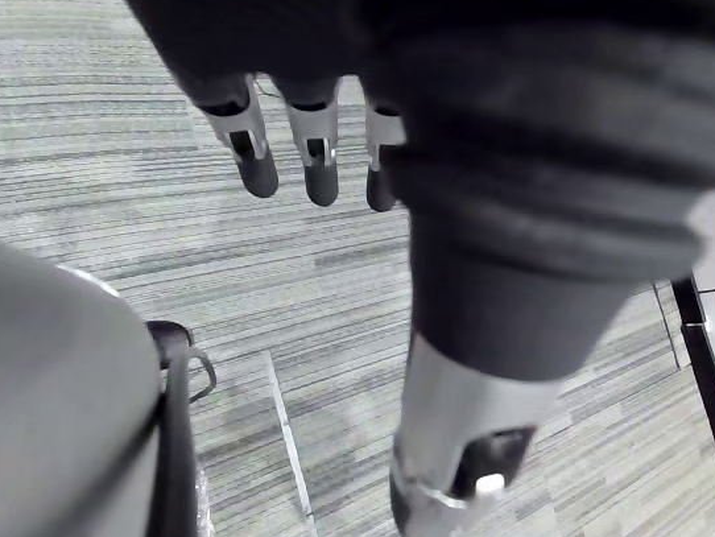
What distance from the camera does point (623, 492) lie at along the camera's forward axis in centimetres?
80.0

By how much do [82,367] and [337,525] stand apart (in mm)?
615

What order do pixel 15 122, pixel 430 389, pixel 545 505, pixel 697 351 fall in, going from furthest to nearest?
pixel 697 351
pixel 545 505
pixel 15 122
pixel 430 389

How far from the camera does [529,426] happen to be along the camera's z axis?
78mm

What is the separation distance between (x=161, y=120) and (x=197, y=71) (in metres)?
0.588

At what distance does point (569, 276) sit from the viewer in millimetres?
46

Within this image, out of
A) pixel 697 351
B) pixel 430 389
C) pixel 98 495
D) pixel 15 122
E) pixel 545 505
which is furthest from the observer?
pixel 697 351

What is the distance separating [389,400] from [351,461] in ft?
0.357

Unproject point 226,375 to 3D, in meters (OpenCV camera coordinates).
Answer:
(-0.179, 0.146, 0.548)

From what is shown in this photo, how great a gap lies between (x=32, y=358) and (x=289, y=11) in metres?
0.065

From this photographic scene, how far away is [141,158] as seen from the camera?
56.3 cm

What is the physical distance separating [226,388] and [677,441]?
100.8 cm

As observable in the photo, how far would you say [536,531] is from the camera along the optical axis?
2.290ft

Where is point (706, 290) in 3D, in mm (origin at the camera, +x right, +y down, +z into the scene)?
(796, 52, 901)

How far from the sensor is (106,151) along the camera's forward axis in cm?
54.5

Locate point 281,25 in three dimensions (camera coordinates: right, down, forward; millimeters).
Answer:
(-12, -39, 67)

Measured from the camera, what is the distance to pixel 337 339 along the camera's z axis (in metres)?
0.626

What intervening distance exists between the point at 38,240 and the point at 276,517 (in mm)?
461

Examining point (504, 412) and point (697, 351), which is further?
point (697, 351)

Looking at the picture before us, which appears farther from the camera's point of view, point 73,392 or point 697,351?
point 697,351

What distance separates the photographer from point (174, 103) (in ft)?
1.978

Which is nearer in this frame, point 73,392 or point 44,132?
point 73,392

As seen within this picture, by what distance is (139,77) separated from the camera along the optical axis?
1.929ft
